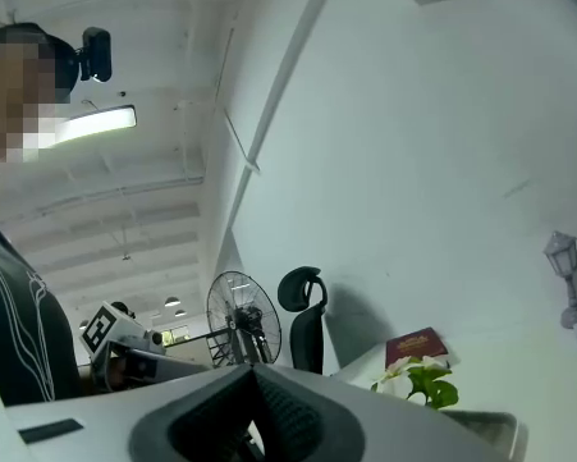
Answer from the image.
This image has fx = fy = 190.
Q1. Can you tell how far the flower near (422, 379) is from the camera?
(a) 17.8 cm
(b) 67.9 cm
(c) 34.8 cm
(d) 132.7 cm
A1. (a) 17.8 cm

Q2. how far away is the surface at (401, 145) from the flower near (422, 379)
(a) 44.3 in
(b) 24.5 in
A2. (b) 24.5 in

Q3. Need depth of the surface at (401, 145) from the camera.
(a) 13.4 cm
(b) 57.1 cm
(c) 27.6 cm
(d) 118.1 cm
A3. (b) 57.1 cm

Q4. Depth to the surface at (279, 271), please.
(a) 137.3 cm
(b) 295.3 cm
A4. (a) 137.3 cm

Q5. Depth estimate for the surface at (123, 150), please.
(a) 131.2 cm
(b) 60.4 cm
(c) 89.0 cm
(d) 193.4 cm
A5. (d) 193.4 cm

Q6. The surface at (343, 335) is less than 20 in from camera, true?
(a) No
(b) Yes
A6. (a) No

